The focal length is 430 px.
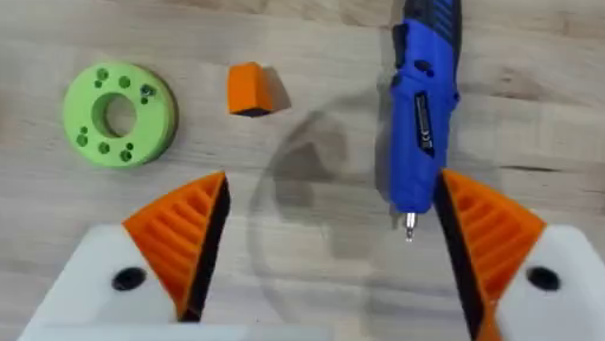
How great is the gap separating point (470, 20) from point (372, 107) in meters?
0.110

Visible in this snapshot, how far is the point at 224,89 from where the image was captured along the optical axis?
37.7 centimetres

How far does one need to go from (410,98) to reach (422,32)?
2.04 inches

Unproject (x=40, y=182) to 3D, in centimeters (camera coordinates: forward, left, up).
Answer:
(39.5, 23.0, -1.1)

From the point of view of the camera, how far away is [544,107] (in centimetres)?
36.0

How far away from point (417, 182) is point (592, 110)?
0.173m

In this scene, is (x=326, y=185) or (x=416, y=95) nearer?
(x=416, y=95)

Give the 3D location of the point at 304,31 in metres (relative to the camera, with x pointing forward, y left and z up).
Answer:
(0.368, -0.002, 0.119)

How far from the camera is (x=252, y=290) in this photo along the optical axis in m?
0.391

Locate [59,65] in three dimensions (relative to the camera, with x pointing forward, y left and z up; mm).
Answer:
(384, 209, 91)

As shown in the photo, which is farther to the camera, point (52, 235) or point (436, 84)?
point (52, 235)

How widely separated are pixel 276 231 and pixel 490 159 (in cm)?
19.7

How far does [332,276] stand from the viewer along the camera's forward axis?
38.5cm

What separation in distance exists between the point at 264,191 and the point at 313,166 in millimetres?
48

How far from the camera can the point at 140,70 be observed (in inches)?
14.16

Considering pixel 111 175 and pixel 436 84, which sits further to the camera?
pixel 111 175

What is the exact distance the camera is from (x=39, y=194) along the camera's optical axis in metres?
0.396

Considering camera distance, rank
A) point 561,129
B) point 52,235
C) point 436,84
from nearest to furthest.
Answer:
point 436,84, point 561,129, point 52,235

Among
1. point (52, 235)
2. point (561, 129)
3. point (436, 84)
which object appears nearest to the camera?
point (436, 84)

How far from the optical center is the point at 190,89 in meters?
0.378

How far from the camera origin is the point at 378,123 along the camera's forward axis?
370mm

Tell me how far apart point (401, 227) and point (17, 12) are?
381 mm

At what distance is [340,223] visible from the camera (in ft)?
1.249
